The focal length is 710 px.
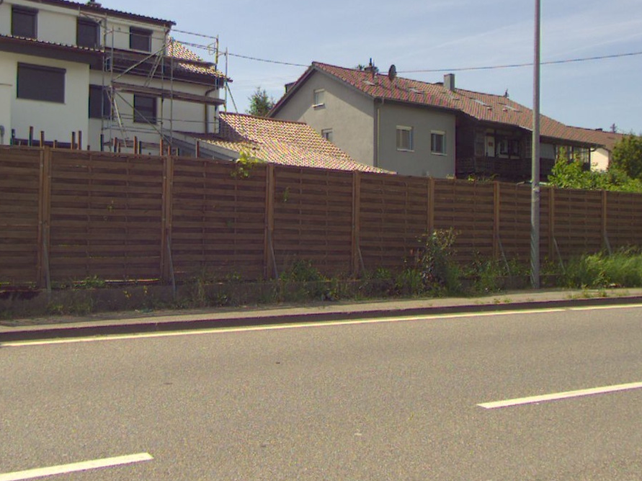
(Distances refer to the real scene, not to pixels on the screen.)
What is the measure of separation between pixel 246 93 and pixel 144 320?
188ft

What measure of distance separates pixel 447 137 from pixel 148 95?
20469mm

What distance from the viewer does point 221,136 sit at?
90.4ft

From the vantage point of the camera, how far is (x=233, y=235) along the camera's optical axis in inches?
439

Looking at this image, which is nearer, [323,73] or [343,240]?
[343,240]

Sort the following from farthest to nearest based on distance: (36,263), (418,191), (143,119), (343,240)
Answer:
(143,119)
(418,191)
(343,240)
(36,263)

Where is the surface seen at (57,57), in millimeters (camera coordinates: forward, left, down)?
(23042, 8992, -6053)

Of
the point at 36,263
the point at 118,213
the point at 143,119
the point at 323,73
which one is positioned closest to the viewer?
the point at 36,263

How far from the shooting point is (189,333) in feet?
27.4

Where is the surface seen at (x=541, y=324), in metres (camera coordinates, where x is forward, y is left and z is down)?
(10.41, -2.92, 1.08)

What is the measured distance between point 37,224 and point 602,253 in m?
12.1

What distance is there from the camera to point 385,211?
13.2 metres

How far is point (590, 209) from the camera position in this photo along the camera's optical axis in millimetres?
17481

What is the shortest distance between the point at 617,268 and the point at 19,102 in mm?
17784

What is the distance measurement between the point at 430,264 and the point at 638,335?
13.2ft

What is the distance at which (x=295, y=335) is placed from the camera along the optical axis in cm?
848

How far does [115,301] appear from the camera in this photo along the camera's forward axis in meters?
9.51

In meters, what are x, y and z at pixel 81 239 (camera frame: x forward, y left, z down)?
(9.46, 3.30, 0.00)

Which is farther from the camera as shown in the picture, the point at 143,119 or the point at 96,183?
the point at 143,119

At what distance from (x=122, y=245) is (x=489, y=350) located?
502 centimetres

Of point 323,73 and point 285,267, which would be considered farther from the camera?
point 323,73

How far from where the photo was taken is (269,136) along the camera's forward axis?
3111 cm

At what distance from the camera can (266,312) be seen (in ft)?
31.7
